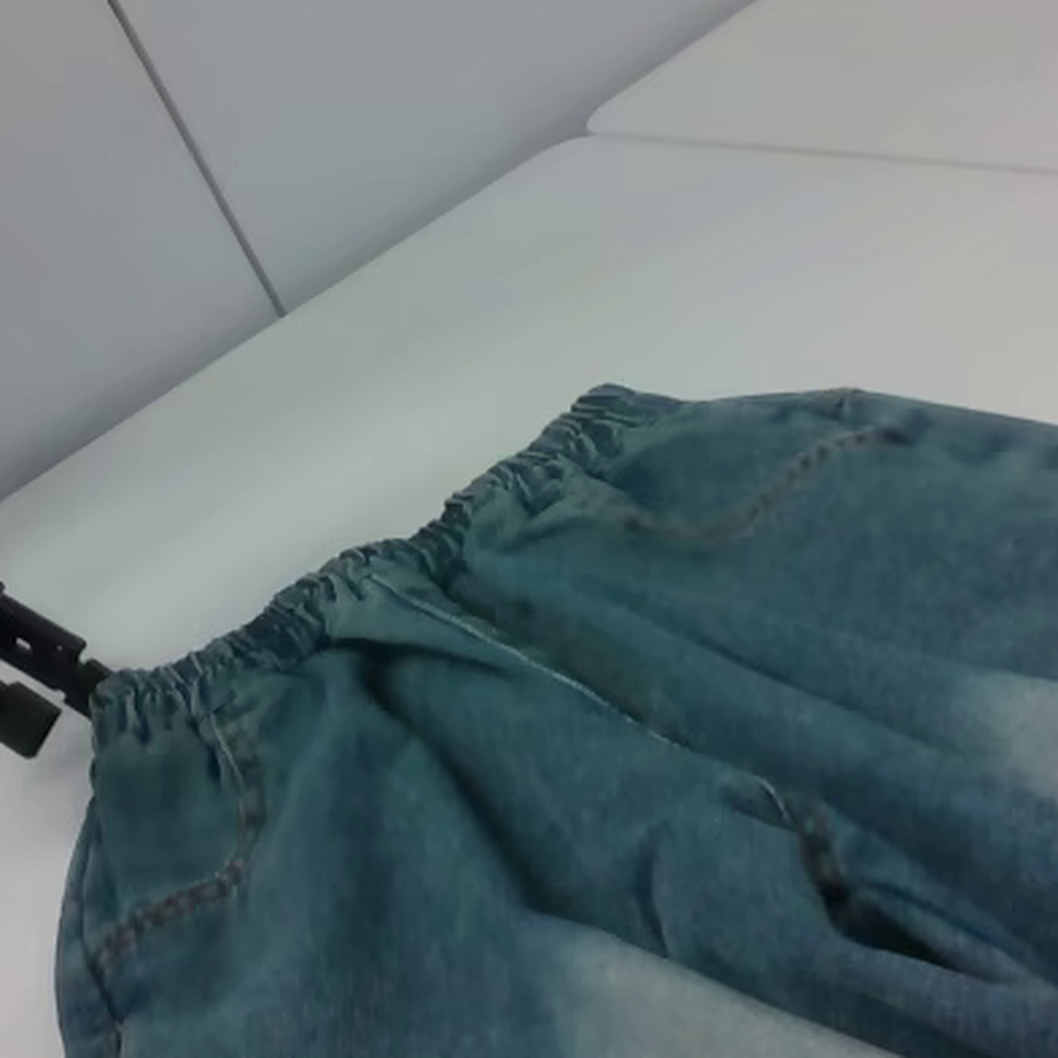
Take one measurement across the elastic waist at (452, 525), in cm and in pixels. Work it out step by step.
True span ≈ 24.0 cm
Edge pixels: (98, 737), (665, 399)
Span in the image = √((665 − 98)² + (737 − 399)²) = 660 px
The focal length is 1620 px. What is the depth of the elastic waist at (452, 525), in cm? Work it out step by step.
Depth = focal length × true span / span in the image = 1620 × 24.0 / 660 = 58.9 cm
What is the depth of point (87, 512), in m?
0.796
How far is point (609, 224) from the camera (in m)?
0.792
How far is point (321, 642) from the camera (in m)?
0.573
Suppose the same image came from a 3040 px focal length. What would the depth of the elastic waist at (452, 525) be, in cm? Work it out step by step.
Depth = focal length × true span / span in the image = 3040 × 24.0 / 660 = 110.5 cm
